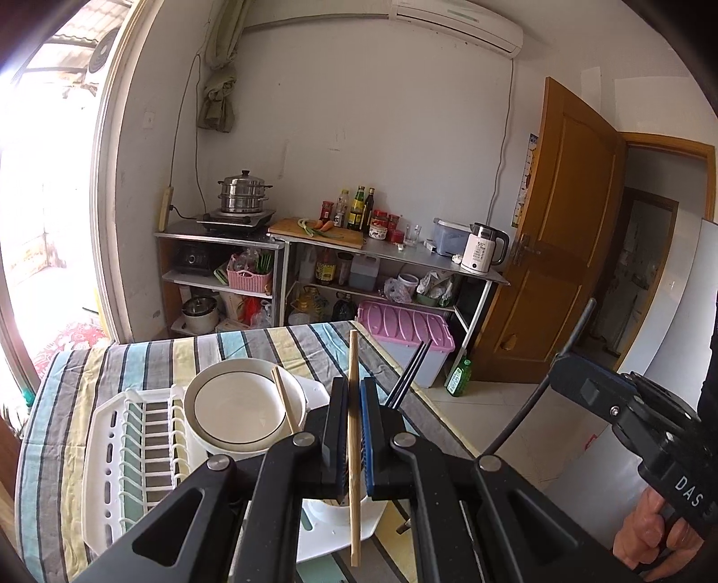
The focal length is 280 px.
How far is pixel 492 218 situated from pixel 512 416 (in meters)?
1.272

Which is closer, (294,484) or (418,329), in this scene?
(294,484)

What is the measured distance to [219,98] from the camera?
110.8cm

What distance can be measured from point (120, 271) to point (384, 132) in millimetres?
1590

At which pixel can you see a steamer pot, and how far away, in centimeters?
[245, 193], 122.3 centimeters

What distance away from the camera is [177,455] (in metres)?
0.271

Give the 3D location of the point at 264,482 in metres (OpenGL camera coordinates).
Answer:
(-0.024, -0.044, -0.060)

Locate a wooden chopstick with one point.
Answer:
(353, 404)

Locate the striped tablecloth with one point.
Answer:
(54, 386)

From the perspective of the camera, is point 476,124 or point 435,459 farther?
point 476,124

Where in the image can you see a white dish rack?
(108, 440)

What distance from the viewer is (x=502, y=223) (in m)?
1.571

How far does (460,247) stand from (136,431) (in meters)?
1.541

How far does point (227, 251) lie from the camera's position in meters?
1.405

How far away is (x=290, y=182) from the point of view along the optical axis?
1.486 meters

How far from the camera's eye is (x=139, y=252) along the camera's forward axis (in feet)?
3.414

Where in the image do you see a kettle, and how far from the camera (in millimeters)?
(483,249), 1196 millimeters

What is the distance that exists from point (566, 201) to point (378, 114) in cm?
119.2

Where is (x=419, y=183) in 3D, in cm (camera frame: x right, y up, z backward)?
(38.0, 77.6, -147.3)

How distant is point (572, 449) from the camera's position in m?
1.195

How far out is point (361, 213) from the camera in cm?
151.1

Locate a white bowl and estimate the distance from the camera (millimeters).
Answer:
(238,408), 311 millimeters

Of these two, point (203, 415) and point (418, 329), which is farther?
point (418, 329)
